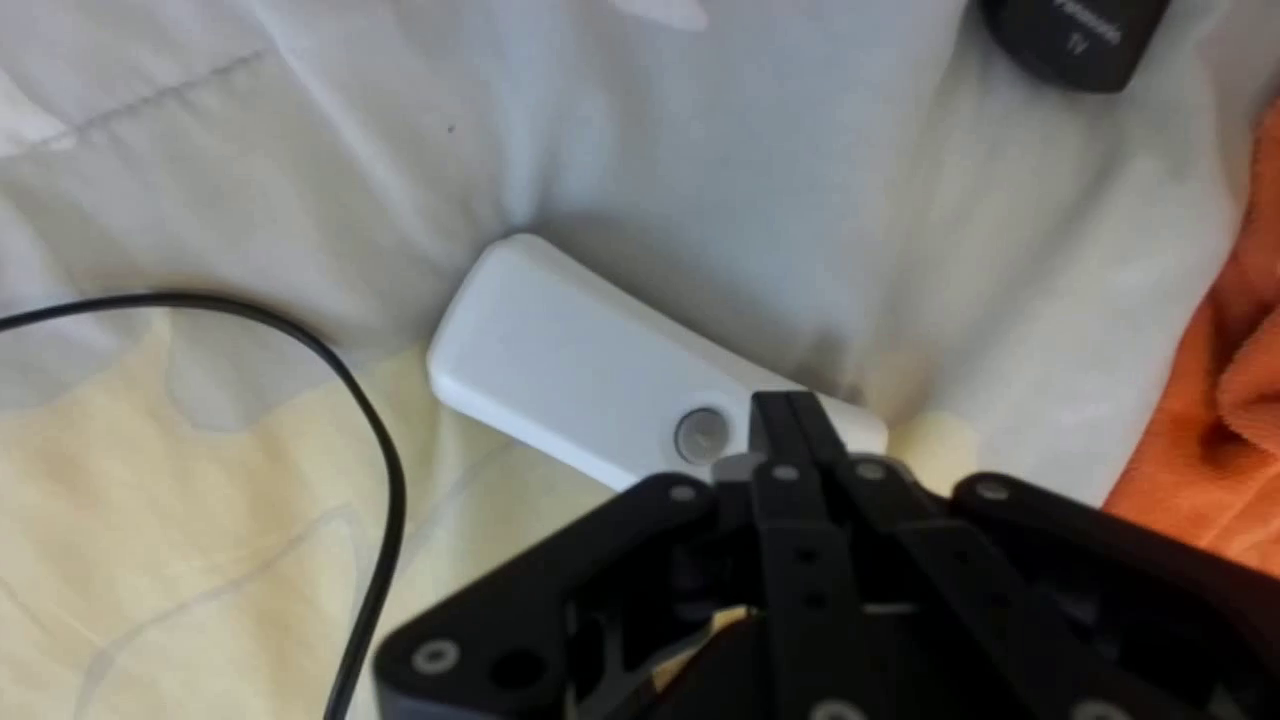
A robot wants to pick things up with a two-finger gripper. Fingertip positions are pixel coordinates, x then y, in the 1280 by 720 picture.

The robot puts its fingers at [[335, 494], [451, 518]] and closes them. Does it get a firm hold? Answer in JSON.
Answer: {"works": true}

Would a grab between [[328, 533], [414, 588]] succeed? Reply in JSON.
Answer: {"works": true}

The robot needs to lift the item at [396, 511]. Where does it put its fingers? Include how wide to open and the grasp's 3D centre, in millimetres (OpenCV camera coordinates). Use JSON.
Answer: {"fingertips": [[331, 502], [452, 499]], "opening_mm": 29, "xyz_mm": [-64, 35, 188]}

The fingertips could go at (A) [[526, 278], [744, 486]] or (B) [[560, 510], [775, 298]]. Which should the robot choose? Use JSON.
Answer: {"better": "B", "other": "slips"}

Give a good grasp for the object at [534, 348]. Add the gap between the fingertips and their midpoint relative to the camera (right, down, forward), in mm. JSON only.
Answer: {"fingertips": [[534, 480], [661, 262]], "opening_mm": 67, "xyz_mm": [-13, 3, 193]}

